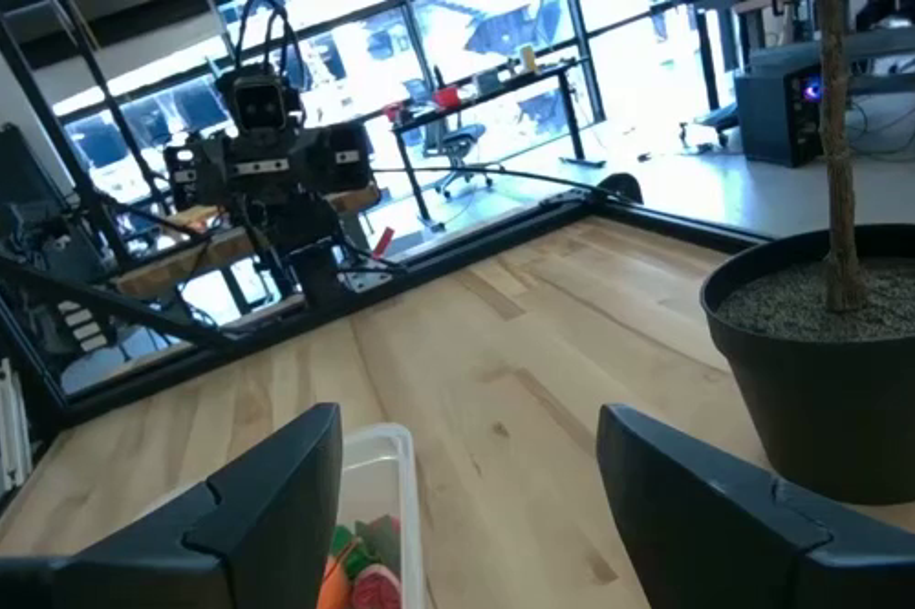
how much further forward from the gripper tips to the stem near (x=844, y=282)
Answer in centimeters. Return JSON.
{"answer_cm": 16}

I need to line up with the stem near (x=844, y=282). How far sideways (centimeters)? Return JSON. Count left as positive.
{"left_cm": -17}

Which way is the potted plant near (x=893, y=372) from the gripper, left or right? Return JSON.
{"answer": "right"}

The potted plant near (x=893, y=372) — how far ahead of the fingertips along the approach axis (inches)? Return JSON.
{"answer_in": 4}

